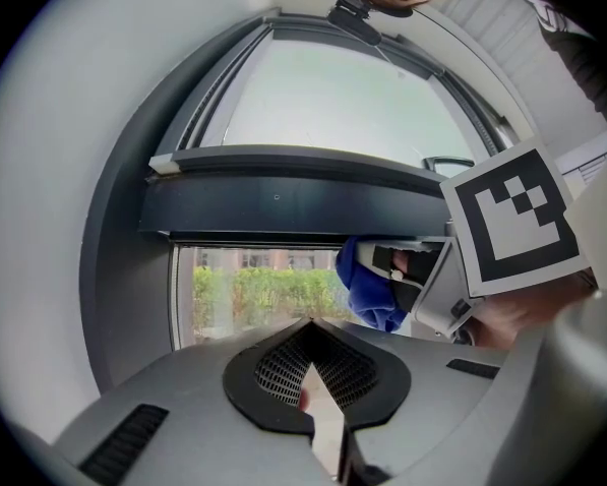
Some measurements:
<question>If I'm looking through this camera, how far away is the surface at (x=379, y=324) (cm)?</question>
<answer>15.8 cm</answer>
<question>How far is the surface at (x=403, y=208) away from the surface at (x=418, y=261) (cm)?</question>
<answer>8.7 cm</answer>
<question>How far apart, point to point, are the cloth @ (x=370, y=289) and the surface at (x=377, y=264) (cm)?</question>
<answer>3.3 cm</answer>
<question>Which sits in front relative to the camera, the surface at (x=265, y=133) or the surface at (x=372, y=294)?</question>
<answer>the surface at (x=372, y=294)</answer>
